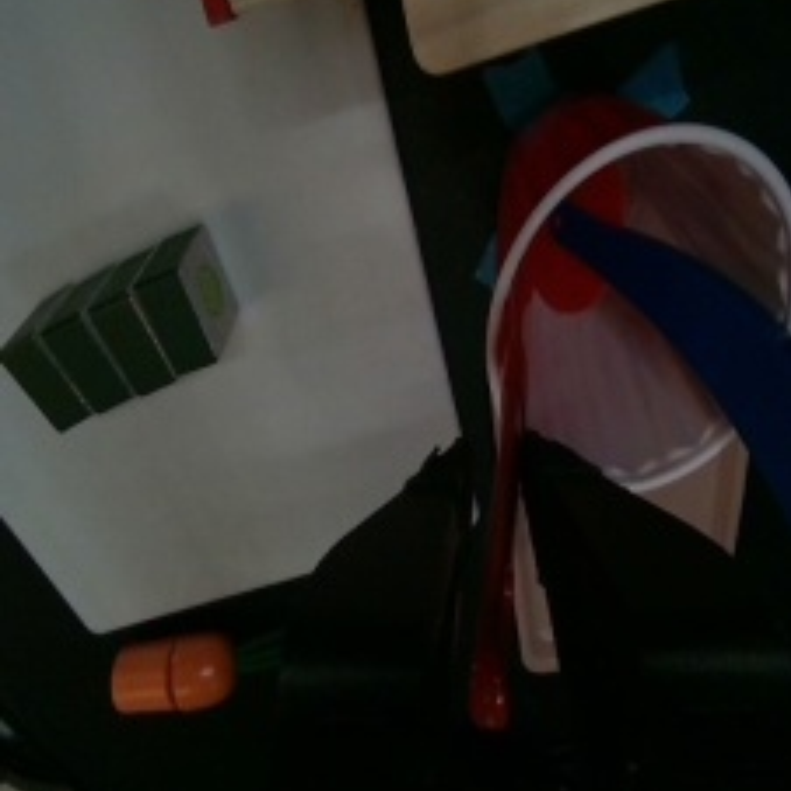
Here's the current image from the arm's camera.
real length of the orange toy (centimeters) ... 8.0
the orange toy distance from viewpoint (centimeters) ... 36.1
